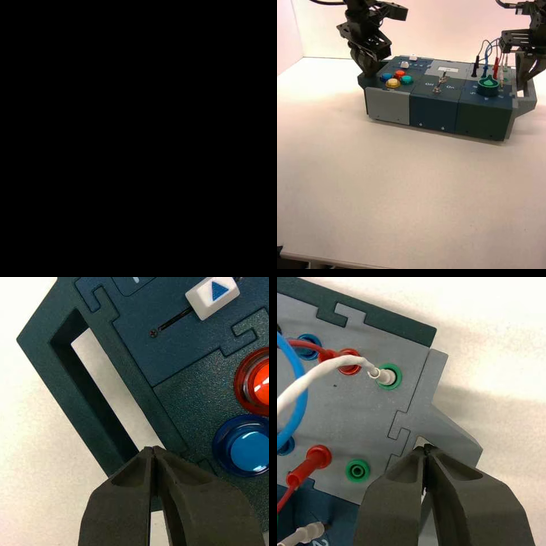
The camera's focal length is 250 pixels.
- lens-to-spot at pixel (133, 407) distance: 0.199 m.
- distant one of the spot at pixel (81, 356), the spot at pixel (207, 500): The spot at pixel (81, 356).
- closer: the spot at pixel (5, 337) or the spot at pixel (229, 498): The spot at pixel (229, 498).
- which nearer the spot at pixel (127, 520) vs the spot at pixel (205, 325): The spot at pixel (127, 520).
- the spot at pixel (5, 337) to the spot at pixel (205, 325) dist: 0.156 m.
